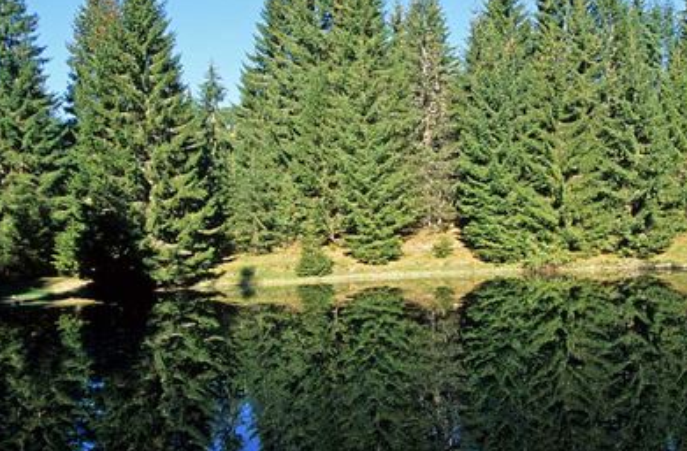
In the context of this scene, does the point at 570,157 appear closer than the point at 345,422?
No

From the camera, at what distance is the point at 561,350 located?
18.7 metres

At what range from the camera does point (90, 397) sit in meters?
16.6

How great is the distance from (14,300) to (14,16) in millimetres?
18955

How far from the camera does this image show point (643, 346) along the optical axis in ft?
60.1

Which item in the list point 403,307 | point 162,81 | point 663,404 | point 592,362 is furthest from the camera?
point 162,81

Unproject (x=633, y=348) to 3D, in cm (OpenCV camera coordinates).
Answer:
(706, 299, 1821)

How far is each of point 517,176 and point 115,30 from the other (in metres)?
23.8

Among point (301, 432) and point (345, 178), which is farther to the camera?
point (345, 178)

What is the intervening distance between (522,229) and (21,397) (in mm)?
33289

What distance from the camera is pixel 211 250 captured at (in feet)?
142

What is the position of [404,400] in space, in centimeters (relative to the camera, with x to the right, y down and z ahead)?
(118, 337, 1473)

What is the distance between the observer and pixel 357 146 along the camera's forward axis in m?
48.6

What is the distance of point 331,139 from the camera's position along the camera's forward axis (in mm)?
50380

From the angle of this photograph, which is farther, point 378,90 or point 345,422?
point 378,90

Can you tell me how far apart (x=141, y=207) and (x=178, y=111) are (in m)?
6.03

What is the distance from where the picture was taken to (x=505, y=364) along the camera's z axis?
17.5 metres

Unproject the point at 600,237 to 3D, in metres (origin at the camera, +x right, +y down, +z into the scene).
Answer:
(15.01, 0.70, 44.20)

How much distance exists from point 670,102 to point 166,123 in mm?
30701

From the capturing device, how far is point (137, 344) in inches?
917

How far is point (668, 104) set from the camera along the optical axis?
47.9 meters

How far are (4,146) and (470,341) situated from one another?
3302 centimetres

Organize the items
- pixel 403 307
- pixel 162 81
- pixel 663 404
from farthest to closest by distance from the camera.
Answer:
1. pixel 162 81
2. pixel 403 307
3. pixel 663 404
